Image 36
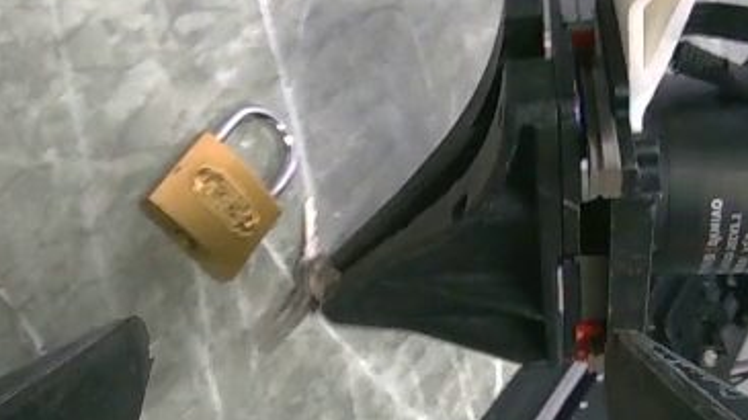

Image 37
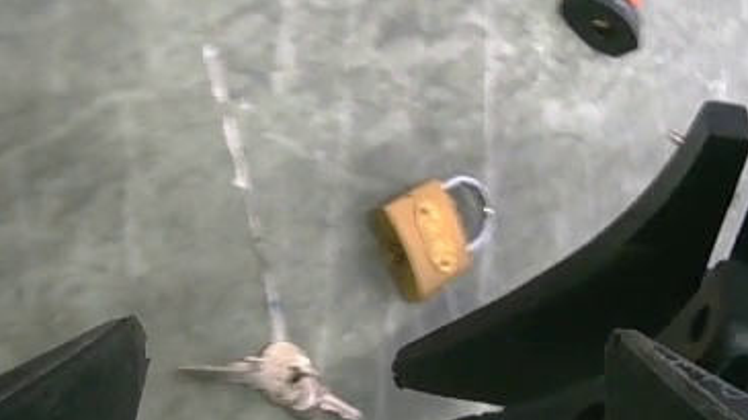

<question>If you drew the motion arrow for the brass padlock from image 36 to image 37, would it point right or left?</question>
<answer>right</answer>
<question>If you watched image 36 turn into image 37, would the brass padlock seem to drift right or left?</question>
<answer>right</answer>
